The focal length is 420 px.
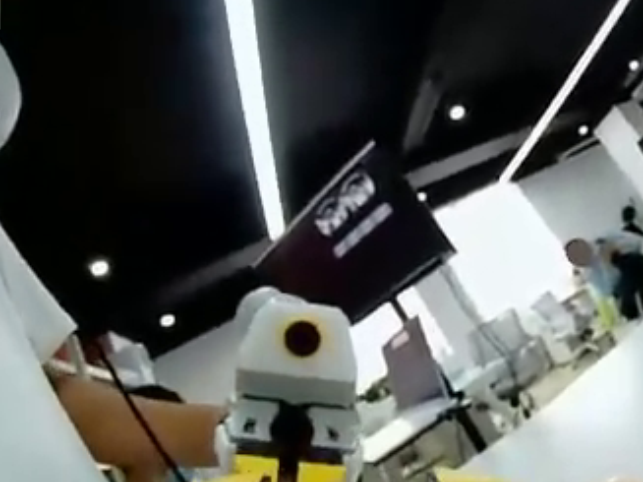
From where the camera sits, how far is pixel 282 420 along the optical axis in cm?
23.2

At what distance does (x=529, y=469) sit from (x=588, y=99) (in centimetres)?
582.0

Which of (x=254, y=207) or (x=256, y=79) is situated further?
(x=254, y=207)

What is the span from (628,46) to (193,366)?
6733 millimetres

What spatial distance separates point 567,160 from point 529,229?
1.423m

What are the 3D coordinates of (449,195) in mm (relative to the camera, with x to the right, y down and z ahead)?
(1750, -644, 5538)

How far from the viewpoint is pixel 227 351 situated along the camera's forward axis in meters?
4.594

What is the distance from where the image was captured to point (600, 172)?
5.248 meters

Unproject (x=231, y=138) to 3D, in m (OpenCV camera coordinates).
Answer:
(-0.661, -0.751, 2.933)

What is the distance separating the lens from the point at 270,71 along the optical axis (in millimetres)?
2634

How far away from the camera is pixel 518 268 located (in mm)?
4997

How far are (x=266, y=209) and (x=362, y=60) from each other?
4.487 feet

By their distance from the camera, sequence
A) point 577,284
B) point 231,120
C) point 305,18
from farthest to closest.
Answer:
point 577,284 > point 231,120 > point 305,18

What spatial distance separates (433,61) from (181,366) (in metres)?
4.168

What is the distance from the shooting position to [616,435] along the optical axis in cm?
40.8

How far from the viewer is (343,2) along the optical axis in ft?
7.722

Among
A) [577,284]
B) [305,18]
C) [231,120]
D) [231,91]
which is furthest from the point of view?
[577,284]

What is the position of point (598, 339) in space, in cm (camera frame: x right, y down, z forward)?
(292.8, 98.7, 360.9)

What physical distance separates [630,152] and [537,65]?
98.83 inches

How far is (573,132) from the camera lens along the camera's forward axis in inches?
207.87

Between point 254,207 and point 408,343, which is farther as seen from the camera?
point 254,207

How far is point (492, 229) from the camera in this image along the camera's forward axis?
531.5cm

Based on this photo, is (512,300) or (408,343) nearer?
(408,343)
